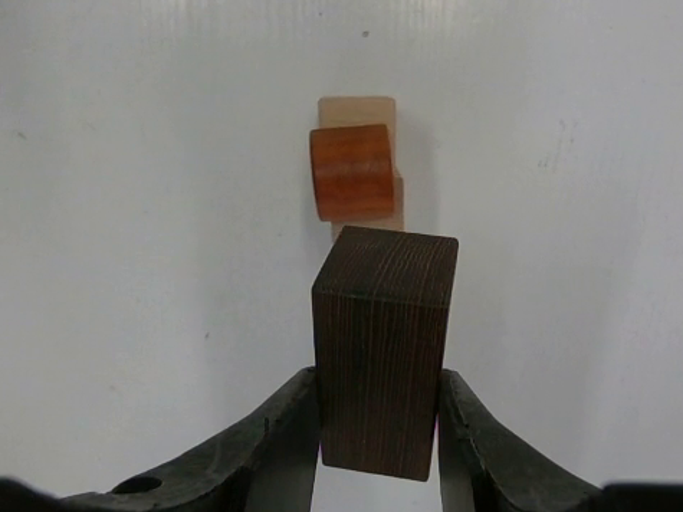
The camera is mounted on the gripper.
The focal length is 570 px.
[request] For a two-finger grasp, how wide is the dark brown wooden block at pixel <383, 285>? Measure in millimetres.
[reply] Close to 29 millimetres.
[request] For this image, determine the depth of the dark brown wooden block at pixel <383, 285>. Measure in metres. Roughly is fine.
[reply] That's 0.12 metres.
